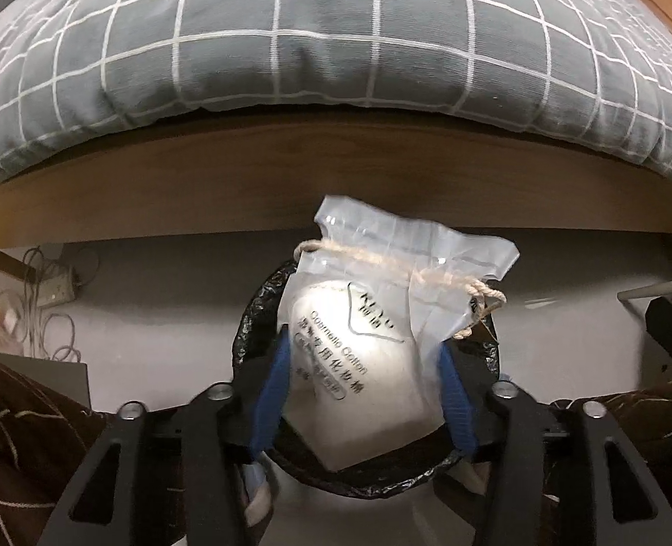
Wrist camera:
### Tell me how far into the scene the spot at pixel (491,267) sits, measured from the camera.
The depth is 115 mm.

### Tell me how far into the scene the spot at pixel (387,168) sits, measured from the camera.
The depth is 237 mm.

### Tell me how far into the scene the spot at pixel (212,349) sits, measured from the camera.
The depth is 548 mm.

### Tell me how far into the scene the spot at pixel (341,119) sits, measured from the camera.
The depth is 184 mm.

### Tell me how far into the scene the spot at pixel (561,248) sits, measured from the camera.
The depth is 624 mm.

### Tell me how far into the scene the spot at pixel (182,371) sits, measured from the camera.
The depth is 535 mm.

